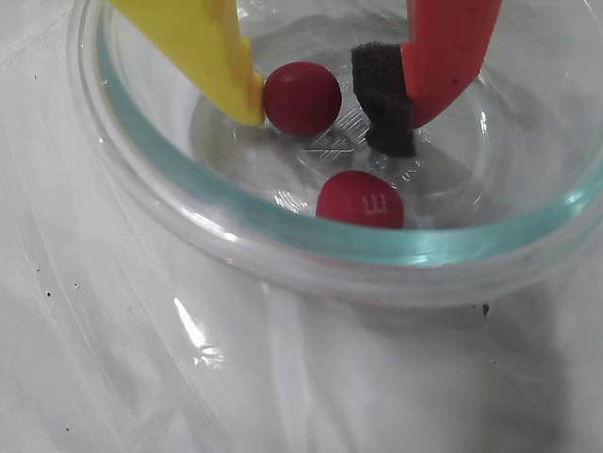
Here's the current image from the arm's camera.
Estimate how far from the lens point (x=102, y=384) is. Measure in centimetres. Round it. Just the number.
10
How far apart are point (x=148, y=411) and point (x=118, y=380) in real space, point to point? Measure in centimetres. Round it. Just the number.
2
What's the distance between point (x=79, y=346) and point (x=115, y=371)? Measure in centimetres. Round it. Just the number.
2
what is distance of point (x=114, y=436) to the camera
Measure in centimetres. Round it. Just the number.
9
